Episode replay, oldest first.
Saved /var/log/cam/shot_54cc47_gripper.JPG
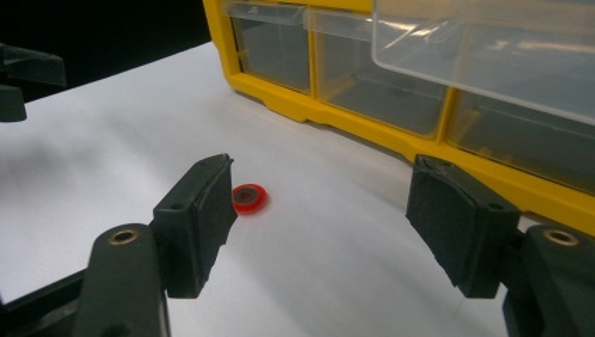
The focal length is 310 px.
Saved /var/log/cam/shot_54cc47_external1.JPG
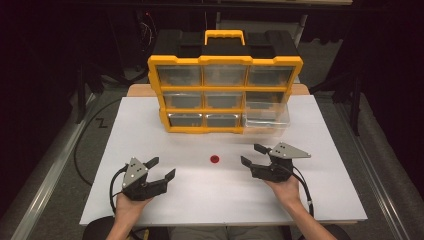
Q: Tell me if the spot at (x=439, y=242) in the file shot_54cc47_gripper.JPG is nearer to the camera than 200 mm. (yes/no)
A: yes
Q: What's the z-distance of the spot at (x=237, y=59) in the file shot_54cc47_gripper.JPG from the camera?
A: Roughly 354 mm from the viewpoint.
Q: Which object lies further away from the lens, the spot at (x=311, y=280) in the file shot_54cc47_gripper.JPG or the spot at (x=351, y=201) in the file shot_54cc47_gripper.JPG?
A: The spot at (x=351, y=201) in the file shot_54cc47_gripper.JPG is further.
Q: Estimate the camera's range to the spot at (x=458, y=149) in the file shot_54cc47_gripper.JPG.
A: Depth: 213 mm.
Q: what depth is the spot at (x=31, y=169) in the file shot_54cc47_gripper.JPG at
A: 281 mm or so.
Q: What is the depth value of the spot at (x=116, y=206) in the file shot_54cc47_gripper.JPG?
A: About 234 mm from the camera.
